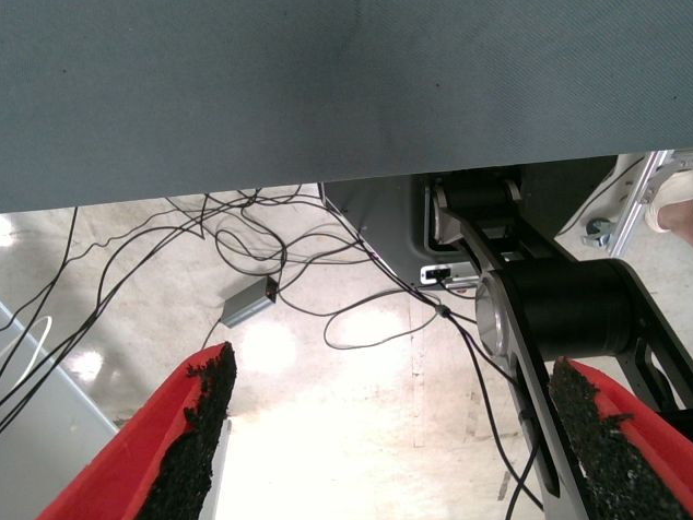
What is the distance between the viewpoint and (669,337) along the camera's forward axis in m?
0.425

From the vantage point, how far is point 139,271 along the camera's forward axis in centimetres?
139.7

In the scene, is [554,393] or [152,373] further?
[152,373]

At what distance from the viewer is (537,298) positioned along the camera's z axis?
0.486 metres

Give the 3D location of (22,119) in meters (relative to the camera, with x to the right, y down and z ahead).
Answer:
(-0.143, -0.062, 0.190)

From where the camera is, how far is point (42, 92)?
0.183 meters

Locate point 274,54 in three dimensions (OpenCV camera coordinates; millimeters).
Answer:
(-30, -85, 176)

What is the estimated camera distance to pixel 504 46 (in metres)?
0.177

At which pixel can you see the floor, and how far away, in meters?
(327, 424), 2.029 meters

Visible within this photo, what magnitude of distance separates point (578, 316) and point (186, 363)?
1.607ft

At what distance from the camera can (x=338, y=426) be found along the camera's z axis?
6.718 ft

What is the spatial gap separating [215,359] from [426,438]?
2299 millimetres

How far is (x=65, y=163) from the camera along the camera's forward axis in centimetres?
20.3

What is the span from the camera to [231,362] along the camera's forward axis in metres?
0.095

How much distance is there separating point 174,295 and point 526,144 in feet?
4.747

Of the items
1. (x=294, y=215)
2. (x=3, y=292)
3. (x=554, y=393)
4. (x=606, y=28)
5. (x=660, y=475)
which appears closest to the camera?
(x=660, y=475)

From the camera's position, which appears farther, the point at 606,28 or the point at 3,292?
the point at 3,292

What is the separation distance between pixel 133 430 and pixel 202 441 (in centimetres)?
1.3
